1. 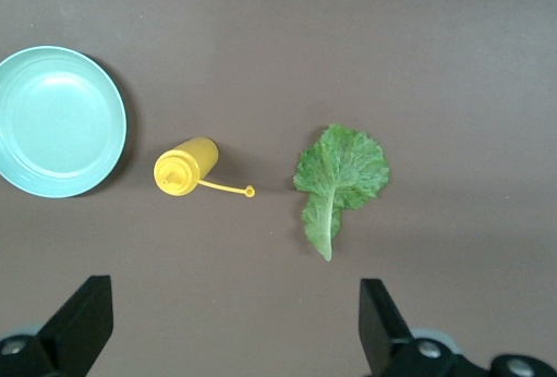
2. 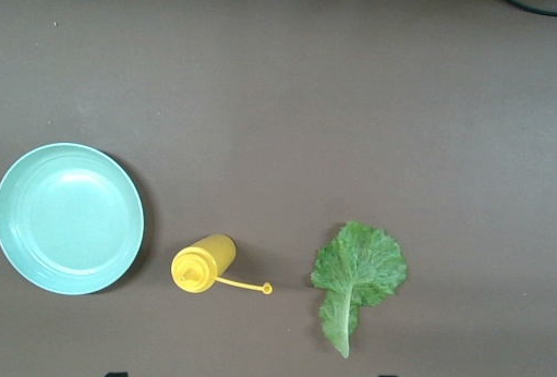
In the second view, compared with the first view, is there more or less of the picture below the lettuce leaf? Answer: less
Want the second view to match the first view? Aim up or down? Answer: down
